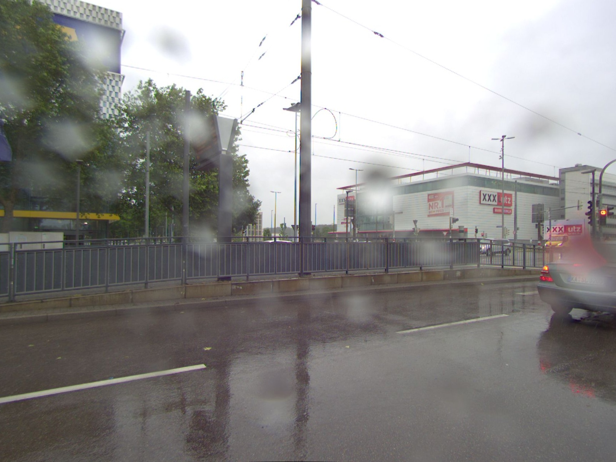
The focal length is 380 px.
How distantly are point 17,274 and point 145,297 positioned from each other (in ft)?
6.79

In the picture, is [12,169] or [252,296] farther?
[12,169]

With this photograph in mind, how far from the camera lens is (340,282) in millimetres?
9737

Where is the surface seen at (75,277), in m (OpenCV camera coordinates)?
(-4.18, 0.80, 6.67)

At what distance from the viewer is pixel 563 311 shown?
6.62m

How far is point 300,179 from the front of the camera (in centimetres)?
974

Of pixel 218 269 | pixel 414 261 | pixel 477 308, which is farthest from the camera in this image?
pixel 477 308

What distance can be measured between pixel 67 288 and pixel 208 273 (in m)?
2.60

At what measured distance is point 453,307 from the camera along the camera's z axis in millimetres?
12439

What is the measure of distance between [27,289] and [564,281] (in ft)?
30.2

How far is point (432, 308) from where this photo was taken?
1176cm

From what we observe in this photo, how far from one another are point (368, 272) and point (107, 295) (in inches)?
249

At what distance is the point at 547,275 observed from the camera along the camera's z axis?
23.0ft

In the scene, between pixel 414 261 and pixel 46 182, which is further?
pixel 46 182

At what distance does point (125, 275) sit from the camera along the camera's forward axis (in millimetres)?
7129

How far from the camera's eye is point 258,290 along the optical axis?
8.49m

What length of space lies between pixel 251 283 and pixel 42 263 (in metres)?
3.93

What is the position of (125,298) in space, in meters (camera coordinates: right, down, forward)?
(-3.41, 1.21, 6.97)

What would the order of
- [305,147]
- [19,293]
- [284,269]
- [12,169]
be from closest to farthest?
1. [19,293]
2. [284,269]
3. [305,147]
4. [12,169]

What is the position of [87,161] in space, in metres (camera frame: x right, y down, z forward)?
(-17.28, -5.23, 29.16)

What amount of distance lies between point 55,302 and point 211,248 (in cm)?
296

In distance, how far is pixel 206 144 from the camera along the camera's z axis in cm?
878

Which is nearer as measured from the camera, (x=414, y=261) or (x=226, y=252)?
(x=226, y=252)
